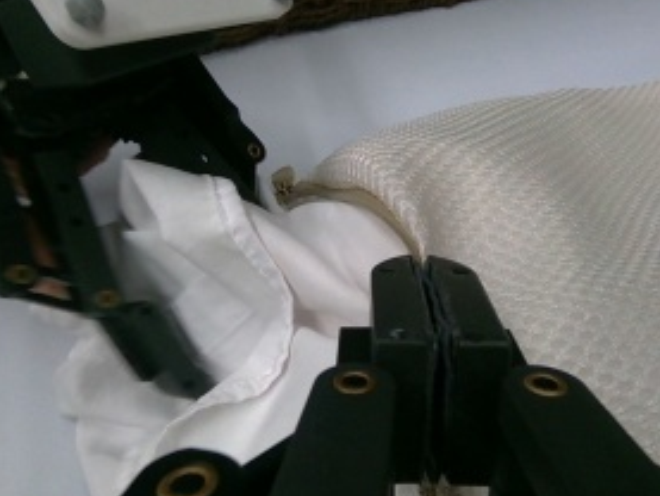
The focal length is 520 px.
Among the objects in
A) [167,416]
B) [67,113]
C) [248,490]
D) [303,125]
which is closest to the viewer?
[248,490]

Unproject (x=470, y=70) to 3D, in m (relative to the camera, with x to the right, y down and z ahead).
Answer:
(0.077, -0.097, 0.280)

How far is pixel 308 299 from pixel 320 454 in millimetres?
113

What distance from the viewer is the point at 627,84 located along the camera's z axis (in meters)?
0.261

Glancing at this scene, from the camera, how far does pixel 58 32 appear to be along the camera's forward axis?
123mm

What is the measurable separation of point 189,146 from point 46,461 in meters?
0.129

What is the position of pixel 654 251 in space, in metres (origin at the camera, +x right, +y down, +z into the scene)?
(0.133, 0.001, 0.203)

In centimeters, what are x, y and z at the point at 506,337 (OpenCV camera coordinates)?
(2.7, 1.3, 7.6)

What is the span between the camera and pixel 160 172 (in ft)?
0.589

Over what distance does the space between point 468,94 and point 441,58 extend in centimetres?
3.1

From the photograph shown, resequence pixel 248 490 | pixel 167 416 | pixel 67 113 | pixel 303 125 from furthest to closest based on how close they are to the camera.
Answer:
pixel 303 125 → pixel 167 416 → pixel 67 113 → pixel 248 490

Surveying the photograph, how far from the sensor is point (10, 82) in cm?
14.3

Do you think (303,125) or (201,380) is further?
(303,125)

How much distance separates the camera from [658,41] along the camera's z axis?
0.275m

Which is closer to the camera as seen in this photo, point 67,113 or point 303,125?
point 67,113

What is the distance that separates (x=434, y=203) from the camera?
0.184 metres

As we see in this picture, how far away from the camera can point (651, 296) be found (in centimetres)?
19.1

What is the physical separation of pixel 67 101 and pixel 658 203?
231 mm

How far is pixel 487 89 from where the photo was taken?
0.271 m

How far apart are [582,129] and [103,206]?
23.1cm

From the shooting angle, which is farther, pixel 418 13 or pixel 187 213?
pixel 418 13

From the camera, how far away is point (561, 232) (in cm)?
19.7
